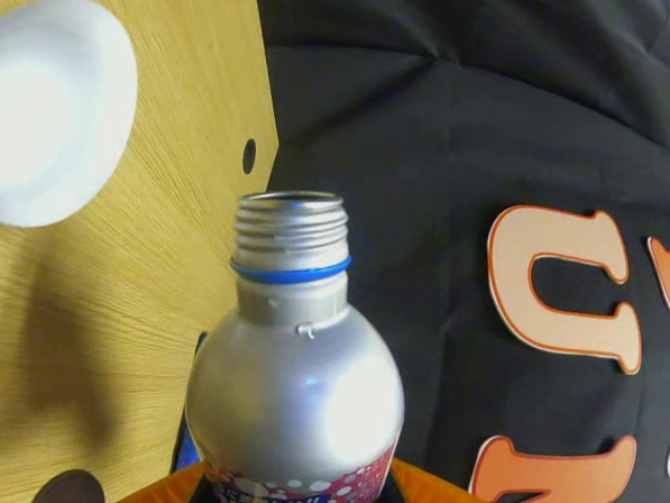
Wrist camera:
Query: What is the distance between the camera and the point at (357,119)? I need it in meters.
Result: 0.506 m
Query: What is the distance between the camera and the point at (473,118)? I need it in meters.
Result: 0.446 m
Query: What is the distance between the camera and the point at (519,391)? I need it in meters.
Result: 0.380 m
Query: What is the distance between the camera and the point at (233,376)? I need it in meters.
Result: 0.075 m
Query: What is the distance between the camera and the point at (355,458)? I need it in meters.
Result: 0.073 m
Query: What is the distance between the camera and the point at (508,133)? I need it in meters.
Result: 0.432 m
